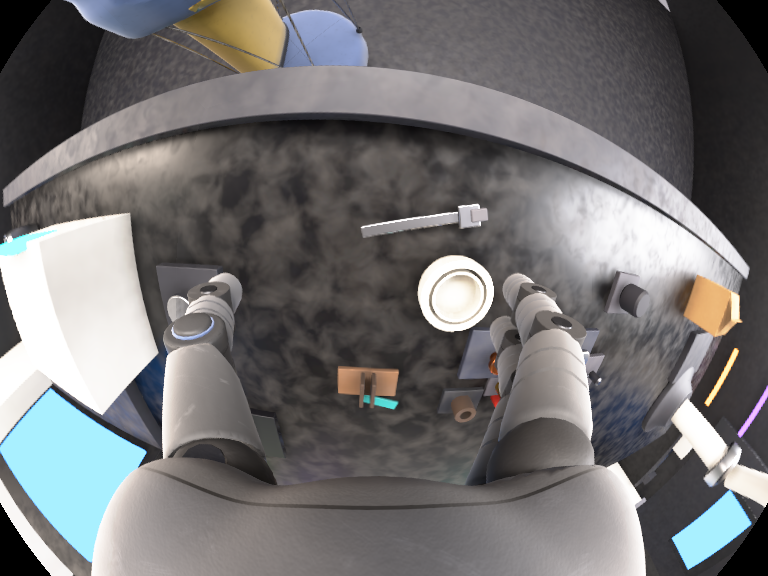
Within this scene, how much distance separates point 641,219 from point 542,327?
49.2cm

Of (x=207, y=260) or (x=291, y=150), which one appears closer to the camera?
(x=291, y=150)

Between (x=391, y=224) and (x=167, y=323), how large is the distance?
401 mm

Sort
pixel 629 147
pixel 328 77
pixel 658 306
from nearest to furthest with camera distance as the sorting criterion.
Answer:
pixel 328 77
pixel 658 306
pixel 629 147

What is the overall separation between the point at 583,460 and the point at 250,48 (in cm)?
103.4

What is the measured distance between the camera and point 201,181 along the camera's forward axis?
0.884 feet

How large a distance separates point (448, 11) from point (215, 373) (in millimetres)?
1687

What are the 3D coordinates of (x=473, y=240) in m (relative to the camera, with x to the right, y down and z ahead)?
(0.113, -0.060, 0.318)

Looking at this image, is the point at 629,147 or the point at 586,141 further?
the point at 629,147

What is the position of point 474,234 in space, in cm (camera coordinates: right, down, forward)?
(11.4, -6.7, 31.5)

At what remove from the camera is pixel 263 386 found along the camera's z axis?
0.39 m

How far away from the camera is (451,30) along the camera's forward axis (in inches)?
33.87

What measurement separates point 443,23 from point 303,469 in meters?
1.86

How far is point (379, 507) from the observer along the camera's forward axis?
24mm

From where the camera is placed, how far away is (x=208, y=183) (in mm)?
272

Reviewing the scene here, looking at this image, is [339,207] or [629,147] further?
[629,147]

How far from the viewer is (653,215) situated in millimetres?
307

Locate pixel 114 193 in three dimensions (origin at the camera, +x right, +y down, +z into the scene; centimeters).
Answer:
(-44.3, -15.6, 25.3)

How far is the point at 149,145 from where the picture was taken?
237 mm

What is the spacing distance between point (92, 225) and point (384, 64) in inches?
50.78

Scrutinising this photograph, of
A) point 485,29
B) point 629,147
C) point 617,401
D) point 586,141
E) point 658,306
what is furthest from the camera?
point 629,147

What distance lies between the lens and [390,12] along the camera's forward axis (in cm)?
81.4

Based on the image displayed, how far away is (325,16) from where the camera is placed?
67.8cm
